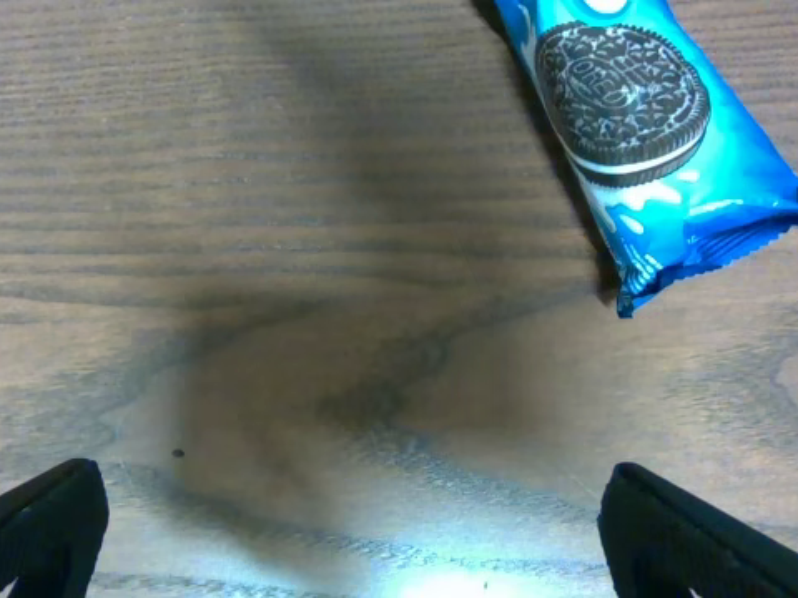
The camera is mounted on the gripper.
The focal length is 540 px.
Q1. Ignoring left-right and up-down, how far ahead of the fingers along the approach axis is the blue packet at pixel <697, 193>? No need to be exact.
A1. ~6 cm

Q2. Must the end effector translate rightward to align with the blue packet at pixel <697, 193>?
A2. Yep

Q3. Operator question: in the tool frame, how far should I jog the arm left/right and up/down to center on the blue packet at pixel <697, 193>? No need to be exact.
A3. Right: 8 cm, then up: 4 cm

